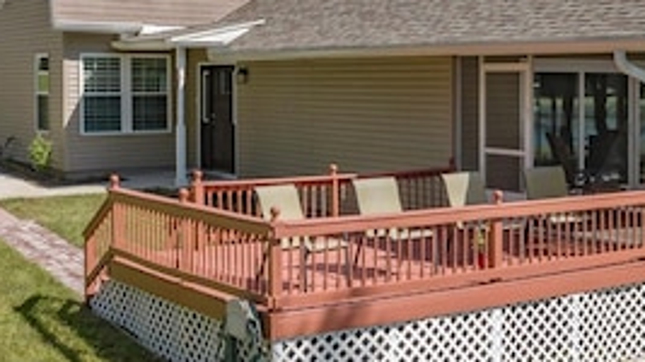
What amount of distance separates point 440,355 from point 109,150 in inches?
487

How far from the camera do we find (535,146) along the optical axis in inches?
443

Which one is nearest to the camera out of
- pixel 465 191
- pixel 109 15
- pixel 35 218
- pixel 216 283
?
pixel 216 283

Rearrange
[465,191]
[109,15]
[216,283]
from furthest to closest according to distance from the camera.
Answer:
[109,15], [465,191], [216,283]

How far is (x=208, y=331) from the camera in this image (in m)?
8.21

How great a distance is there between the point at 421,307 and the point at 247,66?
9.75 metres

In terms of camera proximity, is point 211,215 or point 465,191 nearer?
point 211,215

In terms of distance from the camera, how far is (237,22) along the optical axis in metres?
17.8

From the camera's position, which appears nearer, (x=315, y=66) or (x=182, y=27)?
(x=315, y=66)

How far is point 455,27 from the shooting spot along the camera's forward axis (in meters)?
11.1

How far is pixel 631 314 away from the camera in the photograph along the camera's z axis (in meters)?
8.94

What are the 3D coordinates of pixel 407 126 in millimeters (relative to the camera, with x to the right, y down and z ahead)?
(1076, -688, 12948)

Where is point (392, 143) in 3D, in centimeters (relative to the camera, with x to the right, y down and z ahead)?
(91, -48, 1325)

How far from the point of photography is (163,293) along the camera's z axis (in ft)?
28.7

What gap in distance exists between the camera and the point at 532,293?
8.29m

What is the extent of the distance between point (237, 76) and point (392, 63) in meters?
4.38

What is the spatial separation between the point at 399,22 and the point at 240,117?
5.13 meters

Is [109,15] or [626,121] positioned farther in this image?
[109,15]

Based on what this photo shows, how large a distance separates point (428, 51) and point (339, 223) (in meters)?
3.92

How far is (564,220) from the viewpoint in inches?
362

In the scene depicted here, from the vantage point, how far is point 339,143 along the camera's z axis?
14409 millimetres

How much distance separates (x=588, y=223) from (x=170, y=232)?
366 centimetres

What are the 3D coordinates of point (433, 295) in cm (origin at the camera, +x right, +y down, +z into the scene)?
(85, 87, 782)
